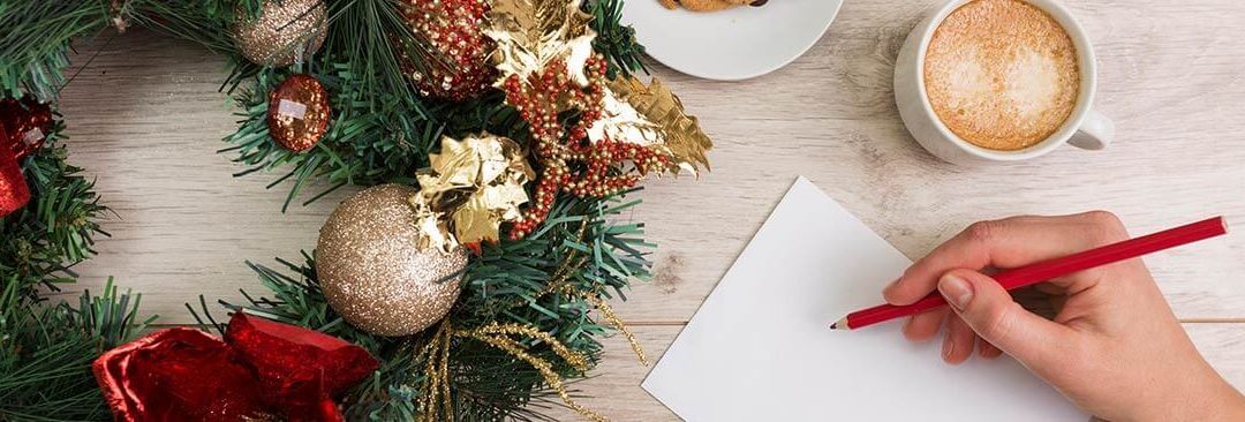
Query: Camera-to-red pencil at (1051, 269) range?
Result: I'd say 0.536 m.
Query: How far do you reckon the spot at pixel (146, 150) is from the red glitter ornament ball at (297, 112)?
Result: approx 0.123 m
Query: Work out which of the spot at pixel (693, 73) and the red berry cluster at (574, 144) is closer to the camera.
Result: Going with the red berry cluster at (574, 144).
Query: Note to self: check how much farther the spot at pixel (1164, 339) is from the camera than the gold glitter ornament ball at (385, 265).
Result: 0.093 m behind.
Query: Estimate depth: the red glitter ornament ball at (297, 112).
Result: 0.495 m or so.
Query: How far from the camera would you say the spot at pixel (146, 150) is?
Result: Roughly 0.576 m from the viewpoint.
